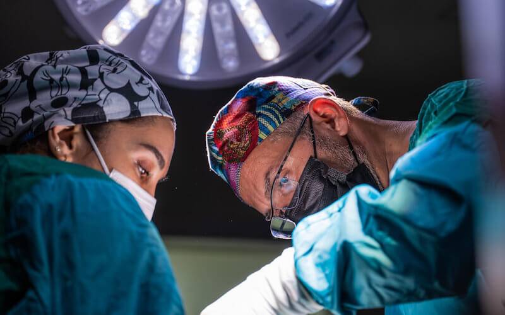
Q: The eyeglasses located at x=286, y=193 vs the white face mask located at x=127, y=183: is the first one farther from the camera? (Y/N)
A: Y
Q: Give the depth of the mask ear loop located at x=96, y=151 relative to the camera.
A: Roughly 869 millimetres.
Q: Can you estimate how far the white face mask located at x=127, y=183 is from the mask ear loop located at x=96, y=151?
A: It comes to 48 millimetres.
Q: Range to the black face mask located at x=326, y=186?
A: Looks like 1065 millimetres.
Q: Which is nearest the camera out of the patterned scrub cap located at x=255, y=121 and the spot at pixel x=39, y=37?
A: The patterned scrub cap located at x=255, y=121, I think.
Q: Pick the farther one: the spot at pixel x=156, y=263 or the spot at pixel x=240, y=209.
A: Probably the spot at pixel x=240, y=209.
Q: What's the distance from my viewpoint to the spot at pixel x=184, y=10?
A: 1084 millimetres or so.
